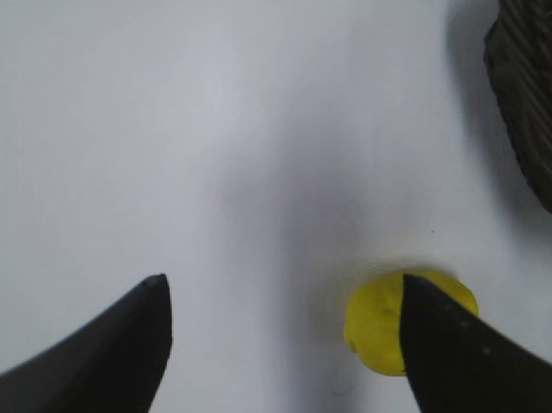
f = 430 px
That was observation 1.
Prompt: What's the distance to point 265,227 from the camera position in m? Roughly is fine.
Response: 0.31

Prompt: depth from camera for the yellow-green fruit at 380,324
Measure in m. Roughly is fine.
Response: 0.26

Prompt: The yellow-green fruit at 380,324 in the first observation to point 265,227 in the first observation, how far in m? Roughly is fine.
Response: 0.10

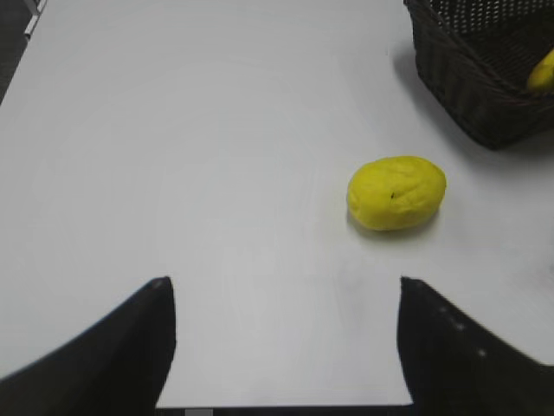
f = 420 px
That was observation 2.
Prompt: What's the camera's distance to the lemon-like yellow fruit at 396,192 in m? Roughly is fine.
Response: 0.34

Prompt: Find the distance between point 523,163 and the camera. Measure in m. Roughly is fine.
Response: 0.41

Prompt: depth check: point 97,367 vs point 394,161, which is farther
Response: point 394,161

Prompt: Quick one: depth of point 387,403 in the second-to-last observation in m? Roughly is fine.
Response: 0.33

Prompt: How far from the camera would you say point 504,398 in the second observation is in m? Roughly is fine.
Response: 0.07

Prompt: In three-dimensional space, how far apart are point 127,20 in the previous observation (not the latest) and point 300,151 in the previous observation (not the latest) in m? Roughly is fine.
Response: 0.15

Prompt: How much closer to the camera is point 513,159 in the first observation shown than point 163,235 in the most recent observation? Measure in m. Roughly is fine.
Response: 0.10

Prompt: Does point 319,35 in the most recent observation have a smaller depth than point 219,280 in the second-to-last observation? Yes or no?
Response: no

